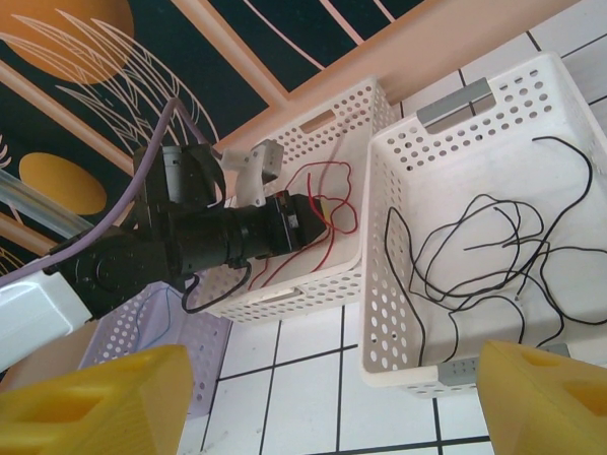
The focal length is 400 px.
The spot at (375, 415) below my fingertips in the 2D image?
Yes.
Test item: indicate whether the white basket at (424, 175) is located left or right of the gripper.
Right.
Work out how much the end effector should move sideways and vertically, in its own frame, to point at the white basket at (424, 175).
121mm to the right; 105mm down.
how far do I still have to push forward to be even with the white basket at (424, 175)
Approximately 401mm.
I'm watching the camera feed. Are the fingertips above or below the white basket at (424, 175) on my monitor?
Below.
